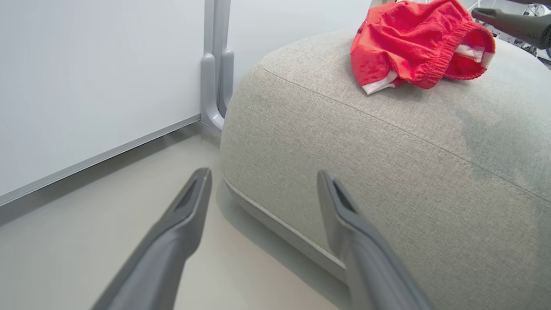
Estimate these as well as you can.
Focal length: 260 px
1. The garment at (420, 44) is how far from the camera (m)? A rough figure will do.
0.30 m
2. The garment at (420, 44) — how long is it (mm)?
161 mm
